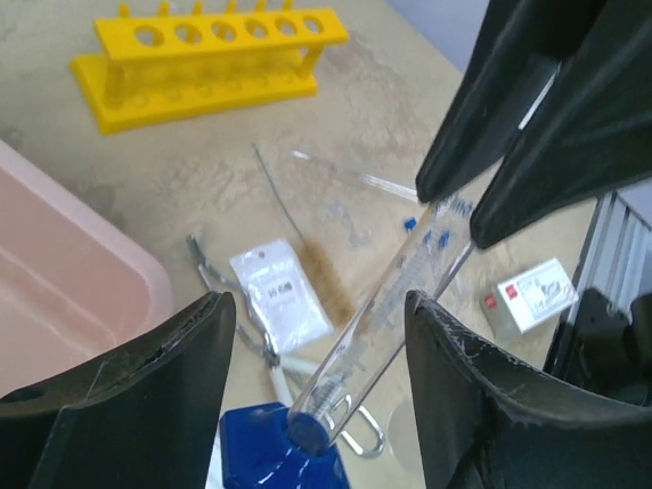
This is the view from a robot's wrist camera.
1. To move the pink tub near (5, 286) away from the middle of the image, do I slide it right or left?
left
2. If the pink tub near (5, 286) were shoved to the left across the picture, would it head toward the edge or the middle?
the edge
